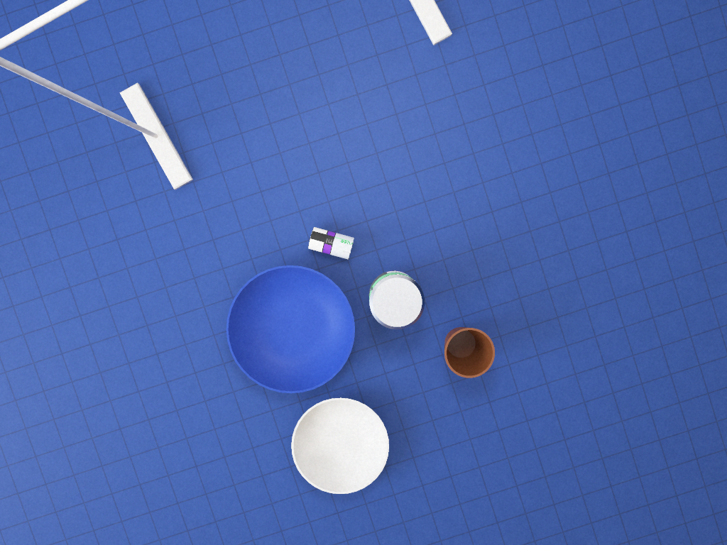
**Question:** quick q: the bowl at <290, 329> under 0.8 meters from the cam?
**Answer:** No.

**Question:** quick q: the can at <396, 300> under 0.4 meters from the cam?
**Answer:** No.

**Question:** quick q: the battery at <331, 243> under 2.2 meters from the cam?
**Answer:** Yes.

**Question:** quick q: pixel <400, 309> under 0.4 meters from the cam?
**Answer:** No.

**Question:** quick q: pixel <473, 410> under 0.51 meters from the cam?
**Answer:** No.

